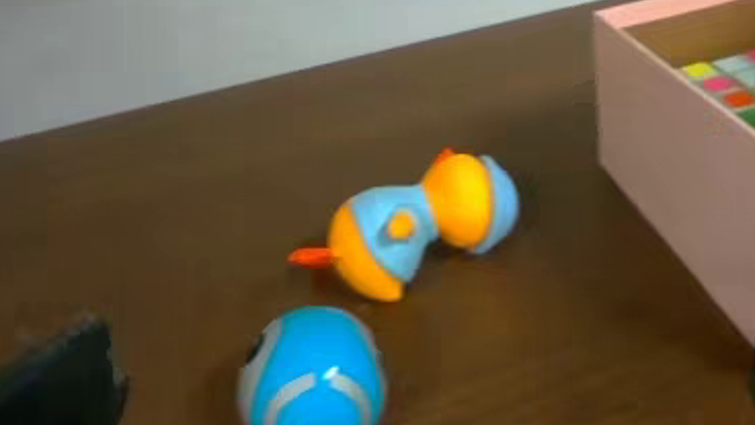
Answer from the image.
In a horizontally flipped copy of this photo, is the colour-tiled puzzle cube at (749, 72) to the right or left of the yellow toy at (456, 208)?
left
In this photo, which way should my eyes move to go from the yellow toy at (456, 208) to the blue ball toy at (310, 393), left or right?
left
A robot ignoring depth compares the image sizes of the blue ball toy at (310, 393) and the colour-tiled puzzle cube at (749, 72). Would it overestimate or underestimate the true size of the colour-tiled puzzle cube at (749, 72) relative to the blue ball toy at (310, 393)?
underestimate
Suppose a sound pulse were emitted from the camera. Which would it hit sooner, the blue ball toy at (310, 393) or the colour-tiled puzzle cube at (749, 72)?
the blue ball toy
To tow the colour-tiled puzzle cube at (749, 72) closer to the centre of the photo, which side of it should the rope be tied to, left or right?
left
